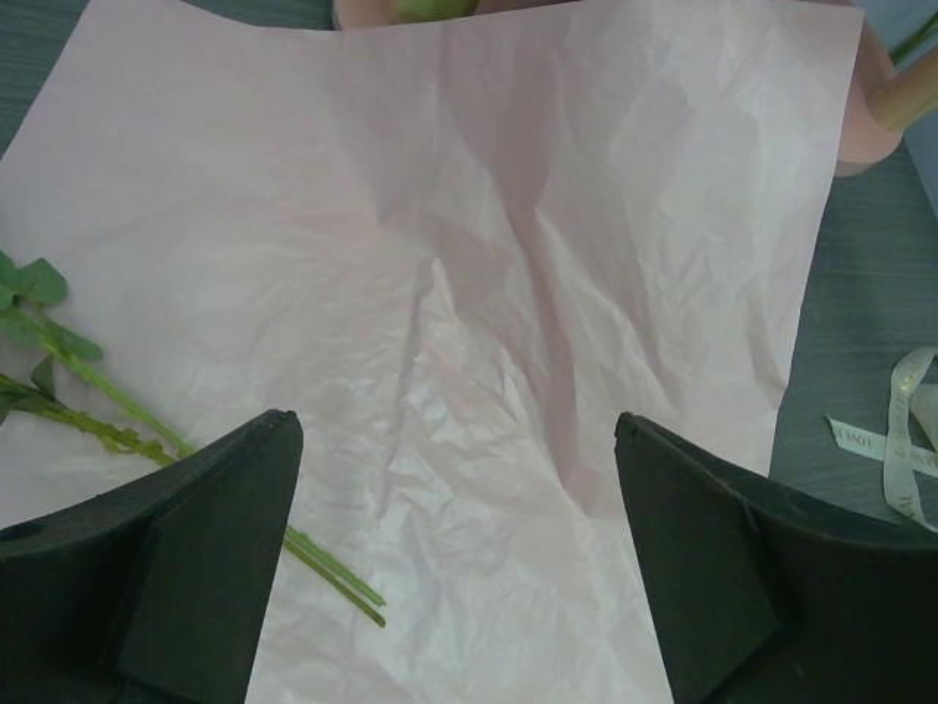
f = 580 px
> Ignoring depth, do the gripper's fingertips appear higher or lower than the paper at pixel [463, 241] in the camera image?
lower
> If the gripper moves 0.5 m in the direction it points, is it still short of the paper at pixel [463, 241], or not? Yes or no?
no
